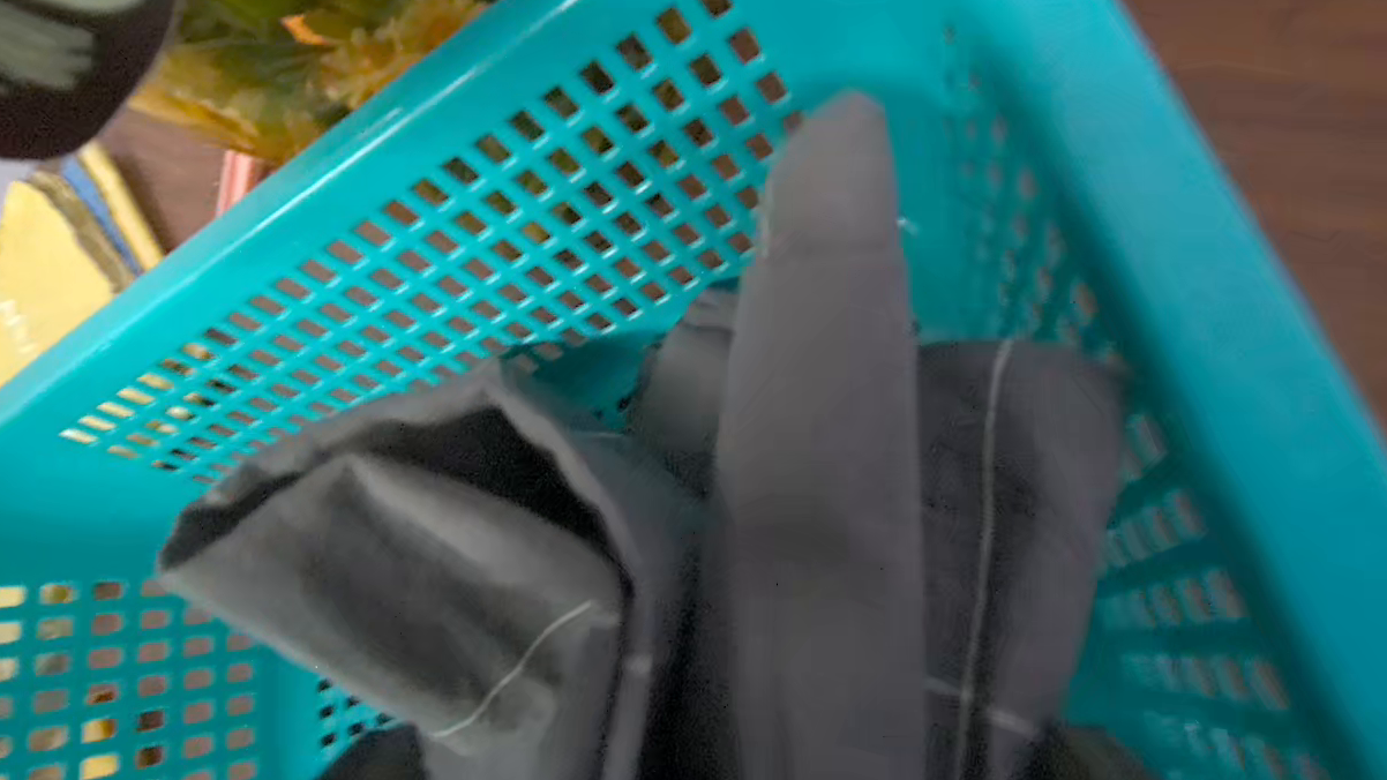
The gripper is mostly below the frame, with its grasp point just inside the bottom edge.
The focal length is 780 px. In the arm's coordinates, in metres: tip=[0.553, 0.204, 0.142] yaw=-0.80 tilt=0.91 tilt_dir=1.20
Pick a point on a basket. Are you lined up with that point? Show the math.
Basket: pixel (529, 203)
Going straight down, the gripper lands at: (743, 757)
Error right in the picture ≈ -0.063 m
Error up in the picture ≈ 0.107 m
Picture right, in the arm's axes = (cos(yaw), sin(yaw)) = (cos(-0.80), sin(-0.80)) = (0.697, -0.717)
Picture up, in the arm's axes = (-sin(yaw), cos(yaw)) = (0.717, 0.697)
Move = error right × picture right + error up × picture up = -0.063 × (0.697, -0.717) + 0.107 × (0.717, 0.697) = (0.033, 0.120) m
Goal = tip + move = (0.553, 0.204) + (0.033, 0.120) = (0.586, 0.324) m
Length of the move = √(0.033² + 0.120²) = 0.124 m
Lined up (within 0.02 m)? 0.124 ≥ 0.02, so no
